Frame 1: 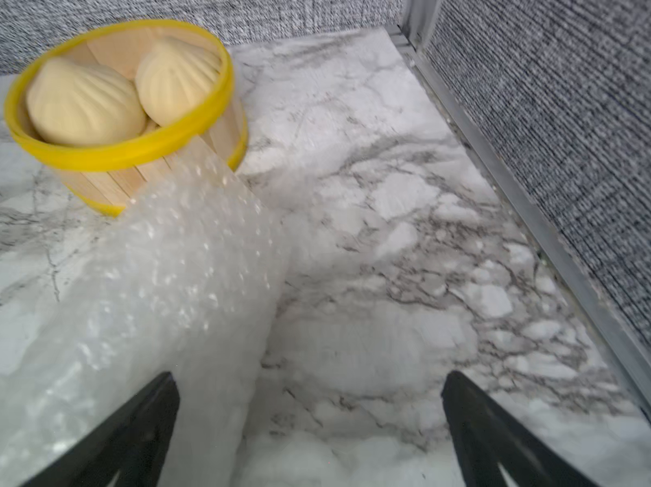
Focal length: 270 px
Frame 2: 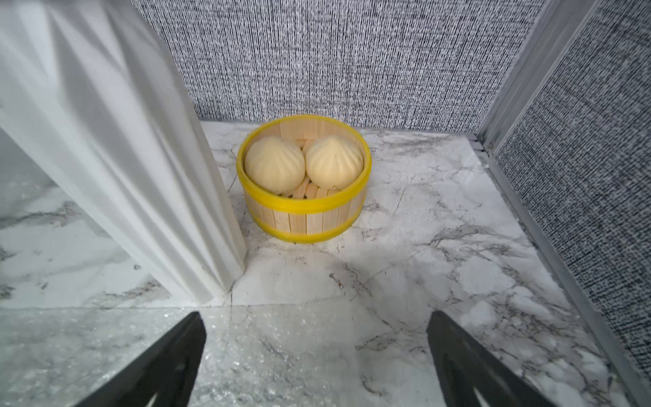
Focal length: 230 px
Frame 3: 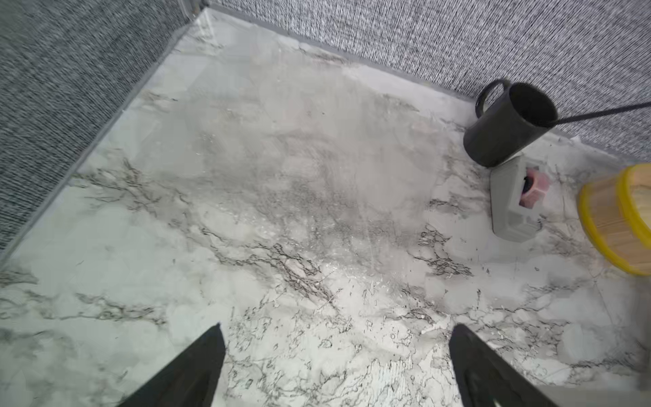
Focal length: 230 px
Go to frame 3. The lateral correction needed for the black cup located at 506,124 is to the right.
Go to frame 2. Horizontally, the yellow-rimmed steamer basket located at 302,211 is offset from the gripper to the left.
